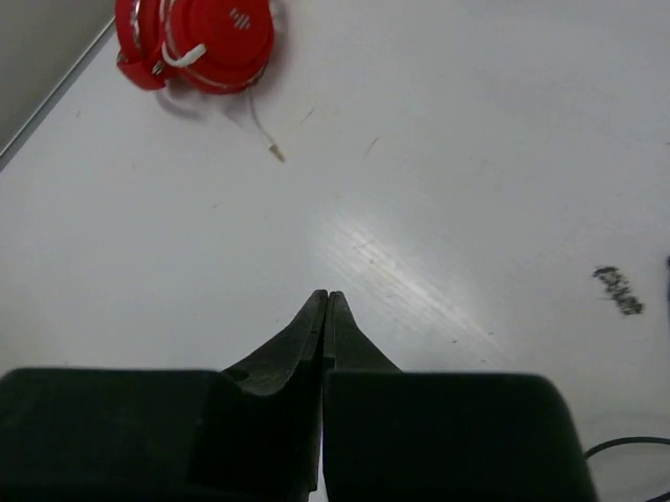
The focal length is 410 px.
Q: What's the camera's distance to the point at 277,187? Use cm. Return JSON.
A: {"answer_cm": 31}
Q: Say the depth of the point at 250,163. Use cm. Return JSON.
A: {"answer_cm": 33}
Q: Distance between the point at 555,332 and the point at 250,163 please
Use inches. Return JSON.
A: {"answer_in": 10}
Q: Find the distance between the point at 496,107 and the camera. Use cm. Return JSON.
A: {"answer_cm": 27}
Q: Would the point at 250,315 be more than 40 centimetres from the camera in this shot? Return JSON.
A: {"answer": false}
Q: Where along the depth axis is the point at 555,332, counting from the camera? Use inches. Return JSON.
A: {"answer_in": 8}
